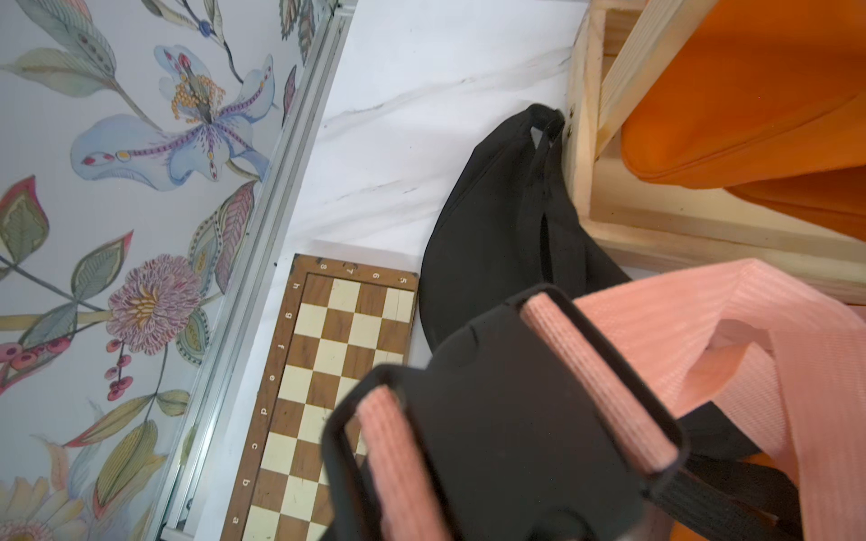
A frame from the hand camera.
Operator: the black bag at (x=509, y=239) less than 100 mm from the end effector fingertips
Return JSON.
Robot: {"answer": false}
